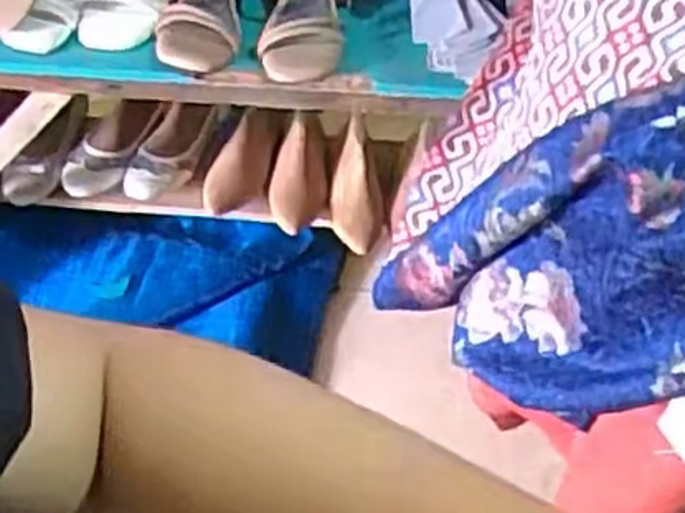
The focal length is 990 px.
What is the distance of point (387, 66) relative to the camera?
1.022 metres

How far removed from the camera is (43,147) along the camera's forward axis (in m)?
1.421

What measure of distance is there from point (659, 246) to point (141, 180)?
87.6 cm

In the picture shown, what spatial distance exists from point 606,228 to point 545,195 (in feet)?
0.168

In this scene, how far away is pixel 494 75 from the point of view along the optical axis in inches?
36.23

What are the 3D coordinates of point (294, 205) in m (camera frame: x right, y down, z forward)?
(-0.073, -0.075, 1.436)

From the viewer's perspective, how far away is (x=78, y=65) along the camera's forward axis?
1030 mm

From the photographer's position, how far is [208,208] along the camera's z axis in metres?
1.436

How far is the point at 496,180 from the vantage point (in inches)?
31.02

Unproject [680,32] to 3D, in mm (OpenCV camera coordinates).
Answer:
(218, -147, 677)

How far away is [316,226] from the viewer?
4.743 ft

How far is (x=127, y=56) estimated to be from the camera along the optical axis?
103.4 centimetres

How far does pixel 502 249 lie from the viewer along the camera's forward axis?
0.812 metres

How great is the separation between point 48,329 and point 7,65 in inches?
30.55

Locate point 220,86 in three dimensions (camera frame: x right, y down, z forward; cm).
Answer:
(-13.0, -17.9, 102.9)

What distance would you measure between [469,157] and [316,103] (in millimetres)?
196
